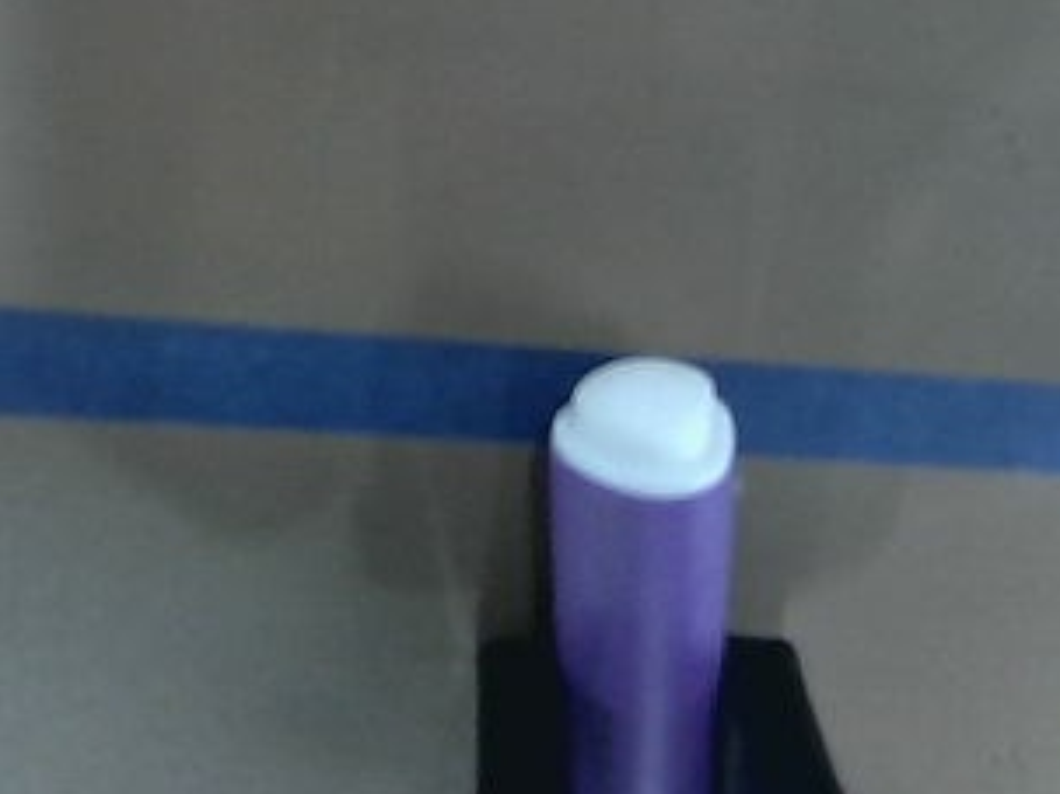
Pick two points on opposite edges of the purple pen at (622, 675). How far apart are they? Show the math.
Physical span ≈ 1.4 cm
Edge pixels: (564, 675), (718, 675)
Span in the image = 718 - 564 = 154 px
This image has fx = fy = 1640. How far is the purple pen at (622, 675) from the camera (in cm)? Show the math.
Distance from the camera = focal length · physical span / span in the image = 1640 · 1.4 / 154 = 14.9 cm
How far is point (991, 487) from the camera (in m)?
0.184
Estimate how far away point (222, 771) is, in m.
0.186
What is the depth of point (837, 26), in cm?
16.2
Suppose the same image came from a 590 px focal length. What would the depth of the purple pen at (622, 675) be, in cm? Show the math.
Distance from the camera = focal length · physical span / span in the image = 590 · 1.4 / 154 = 5.4 cm
